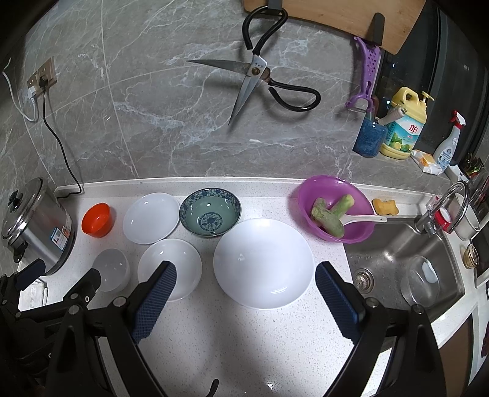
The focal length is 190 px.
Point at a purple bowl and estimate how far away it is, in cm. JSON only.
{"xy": [330, 188], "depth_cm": 47.9}
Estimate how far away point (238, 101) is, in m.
0.291
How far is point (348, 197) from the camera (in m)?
0.439
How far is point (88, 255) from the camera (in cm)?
36.5
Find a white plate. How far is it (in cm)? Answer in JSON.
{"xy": [263, 261], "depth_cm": 39.5}
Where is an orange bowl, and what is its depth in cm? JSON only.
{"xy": [97, 222], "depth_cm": 42.3}
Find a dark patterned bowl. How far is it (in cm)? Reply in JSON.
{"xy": [209, 211], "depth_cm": 46.7}
